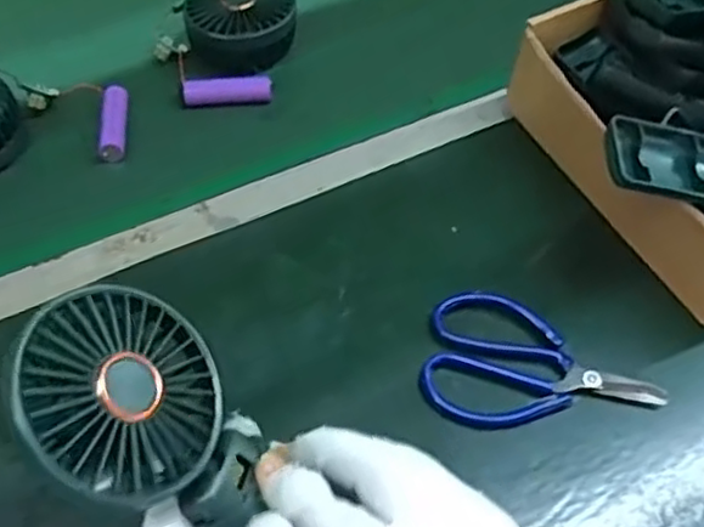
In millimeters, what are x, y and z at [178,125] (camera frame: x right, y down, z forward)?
(-143, -113, 633)

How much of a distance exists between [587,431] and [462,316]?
3.62 inches

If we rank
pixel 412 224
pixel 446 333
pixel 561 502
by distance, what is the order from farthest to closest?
pixel 412 224, pixel 446 333, pixel 561 502

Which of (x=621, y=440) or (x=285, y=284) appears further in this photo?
(x=285, y=284)

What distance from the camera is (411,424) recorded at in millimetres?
432

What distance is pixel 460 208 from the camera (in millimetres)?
532

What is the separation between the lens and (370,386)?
443 millimetres

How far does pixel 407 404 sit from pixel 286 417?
0.224 ft

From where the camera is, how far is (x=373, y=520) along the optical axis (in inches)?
12.10

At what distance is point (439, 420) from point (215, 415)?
0.522 ft

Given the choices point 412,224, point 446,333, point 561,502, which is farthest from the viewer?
point 412,224

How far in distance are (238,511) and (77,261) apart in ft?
0.813

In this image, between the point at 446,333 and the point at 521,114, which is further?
the point at 521,114

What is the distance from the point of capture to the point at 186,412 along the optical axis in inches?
12.22

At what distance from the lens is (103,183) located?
0.619 m

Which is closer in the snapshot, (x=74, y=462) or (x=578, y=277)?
(x=74, y=462)

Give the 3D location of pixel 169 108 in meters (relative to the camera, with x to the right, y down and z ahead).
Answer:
(-0.149, -0.126, 0.627)

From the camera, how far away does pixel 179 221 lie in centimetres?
51.6

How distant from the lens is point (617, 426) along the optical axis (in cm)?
44.0

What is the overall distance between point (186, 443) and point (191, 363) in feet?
0.119

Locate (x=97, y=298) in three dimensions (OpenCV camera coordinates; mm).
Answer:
(-102, 14, 305)

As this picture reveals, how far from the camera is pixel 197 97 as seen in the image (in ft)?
1.923

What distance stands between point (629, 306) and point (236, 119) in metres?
0.334
